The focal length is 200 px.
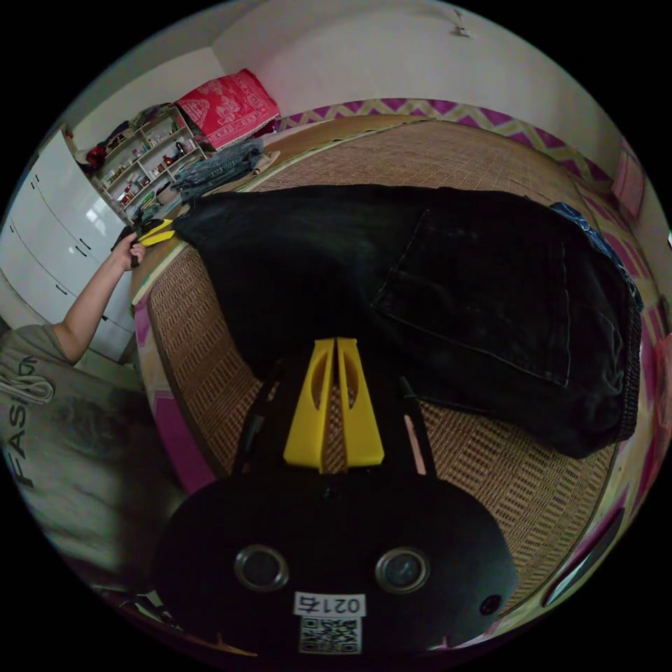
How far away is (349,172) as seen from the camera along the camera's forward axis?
0.410 metres

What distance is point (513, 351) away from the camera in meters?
0.141

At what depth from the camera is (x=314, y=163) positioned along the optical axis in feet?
1.652

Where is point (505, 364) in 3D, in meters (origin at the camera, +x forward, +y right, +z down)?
(0.141, 0.152, 0.021)

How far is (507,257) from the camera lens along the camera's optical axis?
17.7 centimetres

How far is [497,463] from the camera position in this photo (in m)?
0.132

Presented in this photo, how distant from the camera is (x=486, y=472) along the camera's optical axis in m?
0.132

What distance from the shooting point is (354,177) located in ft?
1.276

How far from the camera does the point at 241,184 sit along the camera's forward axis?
21.90 inches

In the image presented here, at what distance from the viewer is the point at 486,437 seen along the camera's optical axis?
145 mm
